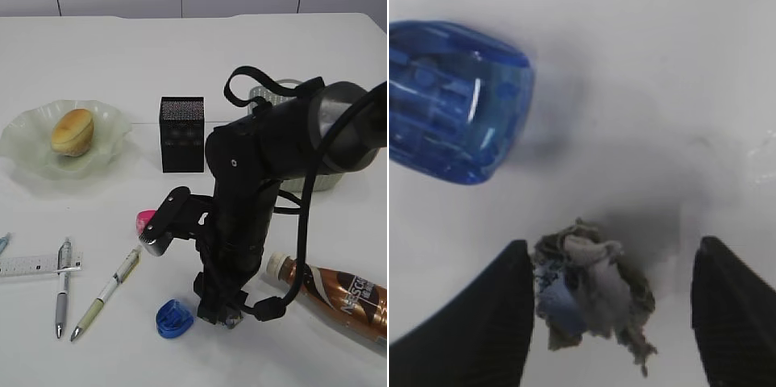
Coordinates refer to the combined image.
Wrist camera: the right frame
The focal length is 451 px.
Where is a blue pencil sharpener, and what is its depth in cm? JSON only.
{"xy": [436, 100], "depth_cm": 11.1}
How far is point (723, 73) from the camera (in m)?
0.12
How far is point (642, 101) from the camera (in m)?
0.13
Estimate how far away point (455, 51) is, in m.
0.11
